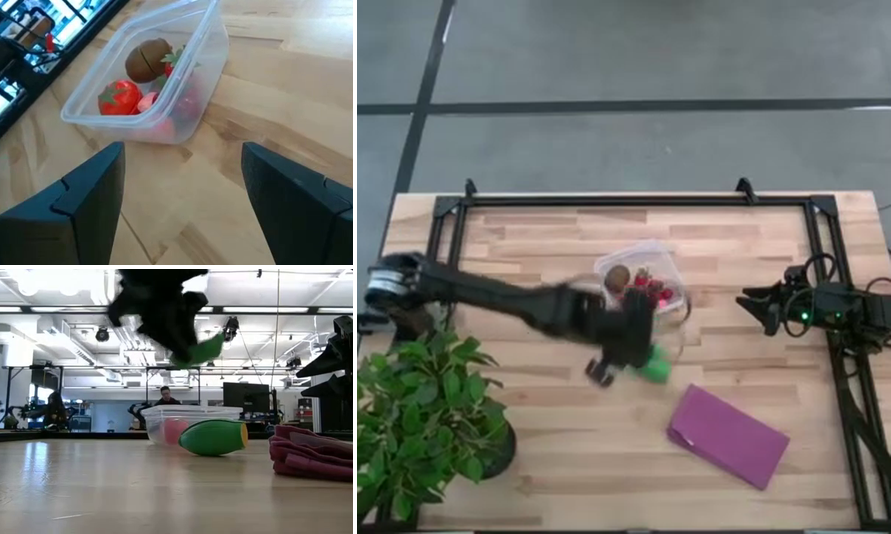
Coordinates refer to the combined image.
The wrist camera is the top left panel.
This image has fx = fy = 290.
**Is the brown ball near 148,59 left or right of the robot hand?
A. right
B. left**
B

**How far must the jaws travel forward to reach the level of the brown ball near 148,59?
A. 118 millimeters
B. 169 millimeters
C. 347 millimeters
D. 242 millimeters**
D

